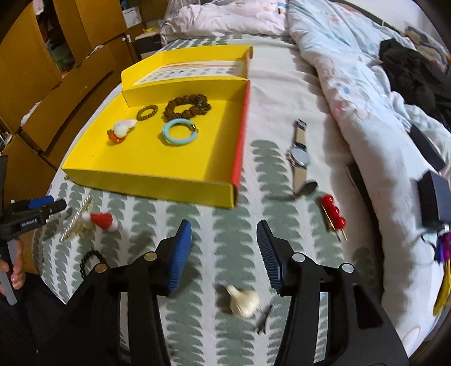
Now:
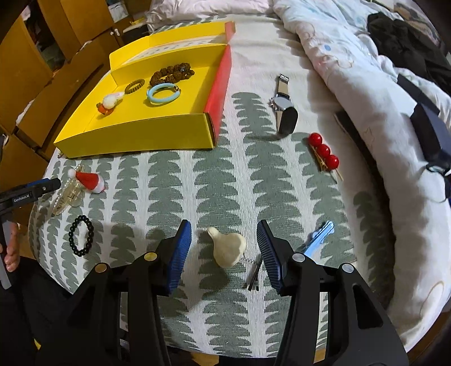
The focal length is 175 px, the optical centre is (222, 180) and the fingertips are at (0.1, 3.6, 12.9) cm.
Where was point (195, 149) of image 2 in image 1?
[214, 206]
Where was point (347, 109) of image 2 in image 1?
[359, 166]
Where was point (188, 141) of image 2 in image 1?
[208, 199]
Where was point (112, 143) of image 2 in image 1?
[125, 184]
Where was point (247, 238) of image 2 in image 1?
[259, 292]
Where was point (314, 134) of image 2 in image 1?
[327, 196]
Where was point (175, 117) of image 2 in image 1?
[199, 183]
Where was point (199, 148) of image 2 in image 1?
[219, 206]
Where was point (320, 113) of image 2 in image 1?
[333, 166]
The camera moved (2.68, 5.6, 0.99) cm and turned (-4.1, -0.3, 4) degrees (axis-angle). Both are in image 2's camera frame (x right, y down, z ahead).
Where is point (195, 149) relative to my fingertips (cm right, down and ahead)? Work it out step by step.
Match in image 1: (214, 206)
Lens distortion: small
Corrected for the turn = (214, 206) rotated by (4.1, 0.3, -4) degrees = (216, 194)
Shift in y = 194 - 149 = 45 px
Pixels from centre = 194 - 180 = 14 px
Depth = (focal length * move down - pixels from centre * move ahead) / shift = (175 * 5.6 - 14 * 0.99) / 45 = (980 - 13.86) / 45 = 966.14 / 45 = 21.5 cm
Right of the camera = (x - centre x) * depth / focal length = (195 - 222) * 21.5 / 175 = -3.3 cm
Down from the camera = (y - centre y) * depth / focal length = (149 - 180) * 21.5 / 175 = -3.8 cm
From the fingertips = (right, down, depth) - fingertips = (-3.3, -3.8, 21.5) - (0.1, 3.6, 12.9) = (-3.4, -7.4, 8.6) cm
Between the fingers? no
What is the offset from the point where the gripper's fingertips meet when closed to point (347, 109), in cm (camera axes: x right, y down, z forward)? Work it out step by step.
Match in image 1: (359, 166)
Lens distortion: too large to triangulate
Depth by eye ≈ 20.6 cm
Right of the camera ≈ 19.5 cm
Down from the camera ≈ -11.1 cm
From the fingertips = (right, down, depth) - fingertips = (19.5, -11.1, 20.6) - (0.1, 3.6, 12.9) = (19.4, -14.7, 7.7) cm
Between the fingers? no
